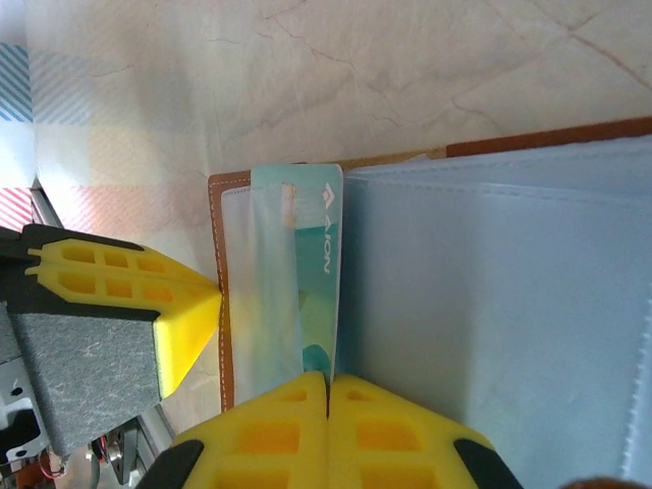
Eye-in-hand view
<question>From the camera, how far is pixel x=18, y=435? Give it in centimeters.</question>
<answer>Around 12 centimeters</answer>
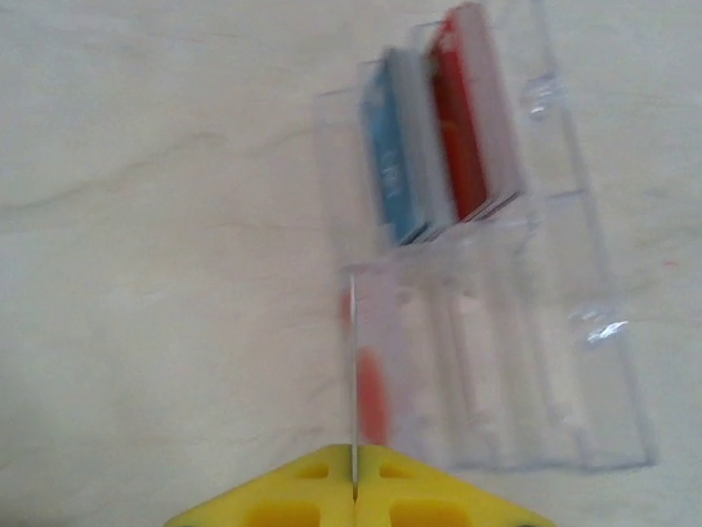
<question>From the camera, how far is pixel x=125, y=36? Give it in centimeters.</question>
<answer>Around 33 centimeters</answer>
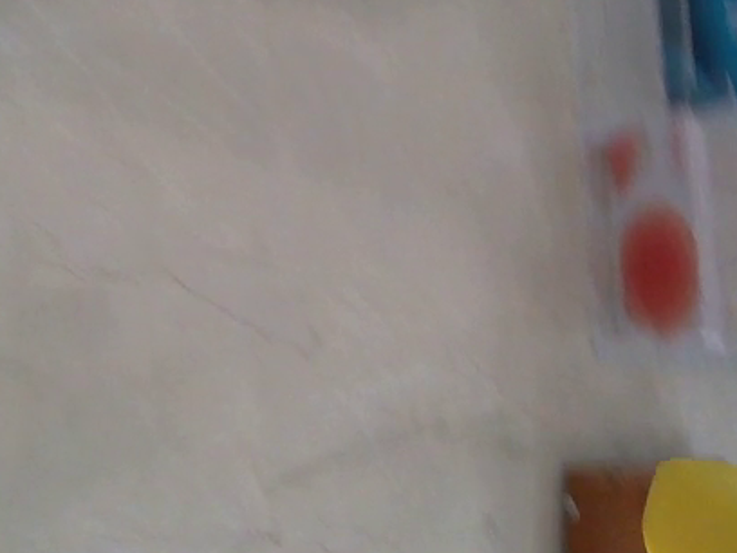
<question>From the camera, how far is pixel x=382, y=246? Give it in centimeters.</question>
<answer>Around 29 centimeters</answer>
